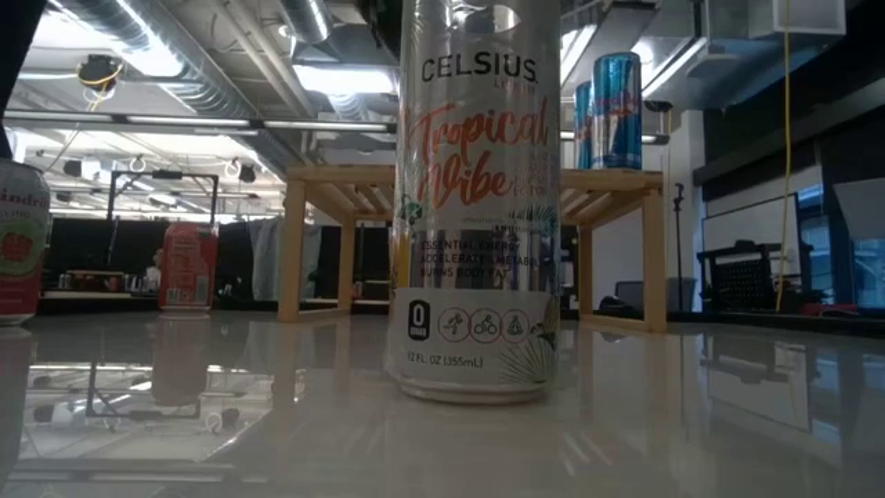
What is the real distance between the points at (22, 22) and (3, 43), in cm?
2.6
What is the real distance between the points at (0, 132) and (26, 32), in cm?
9.1
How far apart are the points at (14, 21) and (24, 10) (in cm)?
1.4
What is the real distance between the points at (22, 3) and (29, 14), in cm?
1.0
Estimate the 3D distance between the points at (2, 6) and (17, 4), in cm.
1.3
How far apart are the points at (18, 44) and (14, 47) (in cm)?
0.5
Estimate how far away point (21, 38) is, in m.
0.397
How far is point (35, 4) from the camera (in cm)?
40.0
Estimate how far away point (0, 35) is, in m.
0.380
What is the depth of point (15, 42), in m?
0.393
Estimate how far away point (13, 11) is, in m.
0.385
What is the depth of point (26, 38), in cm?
40.1
